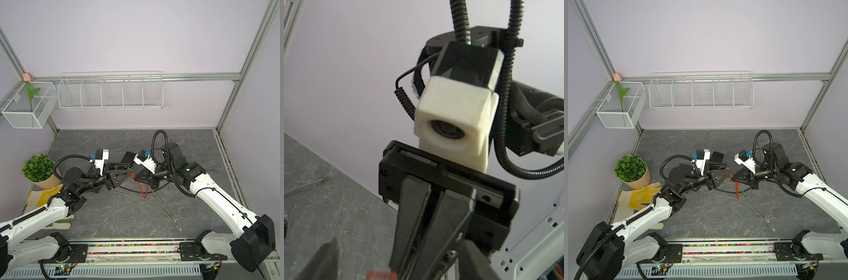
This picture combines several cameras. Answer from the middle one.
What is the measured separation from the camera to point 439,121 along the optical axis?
0.376ft

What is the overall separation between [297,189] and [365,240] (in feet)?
0.635

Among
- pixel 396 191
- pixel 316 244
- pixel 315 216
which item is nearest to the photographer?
pixel 396 191

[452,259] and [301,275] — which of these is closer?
[301,275]

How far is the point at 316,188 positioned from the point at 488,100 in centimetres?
56.1

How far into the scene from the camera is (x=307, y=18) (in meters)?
0.671

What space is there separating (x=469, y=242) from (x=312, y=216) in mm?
481

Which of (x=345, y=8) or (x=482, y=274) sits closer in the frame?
(x=482, y=274)

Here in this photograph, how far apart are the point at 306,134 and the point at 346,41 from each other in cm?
31.9

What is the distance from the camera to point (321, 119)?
72.8 centimetres

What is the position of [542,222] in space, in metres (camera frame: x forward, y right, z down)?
(0.432, 0.195, 0.129)

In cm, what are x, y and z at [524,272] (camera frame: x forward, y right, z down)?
(41.4, 15.8, 19.8)

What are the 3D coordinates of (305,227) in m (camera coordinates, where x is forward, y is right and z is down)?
(0.452, -0.242, 0.166)

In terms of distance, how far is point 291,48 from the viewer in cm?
69.3

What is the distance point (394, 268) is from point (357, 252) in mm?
403

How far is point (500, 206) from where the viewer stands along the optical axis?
0.172 metres

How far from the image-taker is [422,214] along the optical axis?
14.8 cm

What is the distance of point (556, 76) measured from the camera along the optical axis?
66.4 cm

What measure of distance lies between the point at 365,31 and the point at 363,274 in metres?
0.596

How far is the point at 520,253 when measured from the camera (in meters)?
0.424

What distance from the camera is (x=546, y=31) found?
2.101 feet

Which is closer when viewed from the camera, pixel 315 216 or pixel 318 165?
pixel 315 216

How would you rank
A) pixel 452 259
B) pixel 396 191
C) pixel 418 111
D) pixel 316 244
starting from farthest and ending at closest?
pixel 316 244, pixel 396 191, pixel 452 259, pixel 418 111
